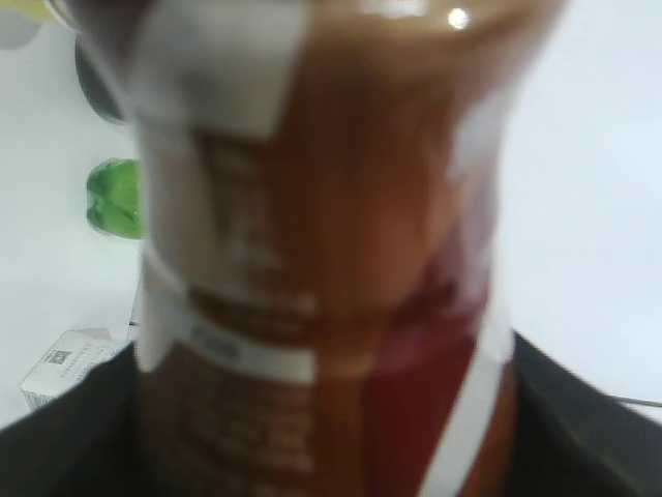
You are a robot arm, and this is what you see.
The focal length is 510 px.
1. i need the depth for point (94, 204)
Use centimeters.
Somewhere near 34.6 centimeters.
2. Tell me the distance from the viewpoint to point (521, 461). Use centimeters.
7.9 centimeters, roughly.
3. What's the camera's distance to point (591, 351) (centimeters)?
37.8 centimeters.
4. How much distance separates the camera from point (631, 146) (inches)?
Maybe 13.9 inches.
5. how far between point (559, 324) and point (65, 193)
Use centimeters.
My estimate is 34.9 centimeters.
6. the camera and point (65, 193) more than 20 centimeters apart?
yes
